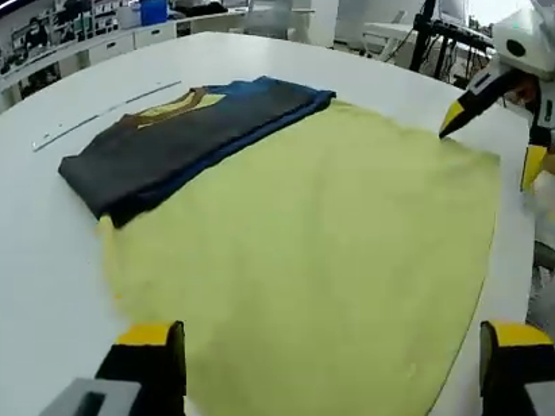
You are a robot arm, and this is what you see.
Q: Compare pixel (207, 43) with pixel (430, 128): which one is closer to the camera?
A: pixel (430, 128)
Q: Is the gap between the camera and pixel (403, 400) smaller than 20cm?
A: yes
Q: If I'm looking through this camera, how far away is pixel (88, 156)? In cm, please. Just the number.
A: 28.5
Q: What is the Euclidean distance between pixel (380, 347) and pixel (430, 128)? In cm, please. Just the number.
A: 30.5
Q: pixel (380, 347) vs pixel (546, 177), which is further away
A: pixel (546, 177)
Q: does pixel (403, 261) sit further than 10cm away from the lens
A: yes
